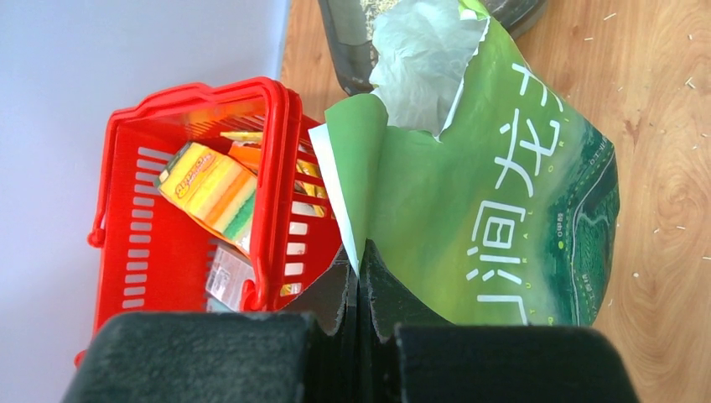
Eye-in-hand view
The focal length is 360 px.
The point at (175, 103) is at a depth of 0.325 m.
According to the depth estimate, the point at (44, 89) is 0.406 m from the camera.
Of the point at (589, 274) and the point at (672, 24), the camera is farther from the point at (672, 24).
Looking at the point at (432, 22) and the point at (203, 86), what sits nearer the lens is the point at (432, 22).
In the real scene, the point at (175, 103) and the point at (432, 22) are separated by 0.248 m, point to point.
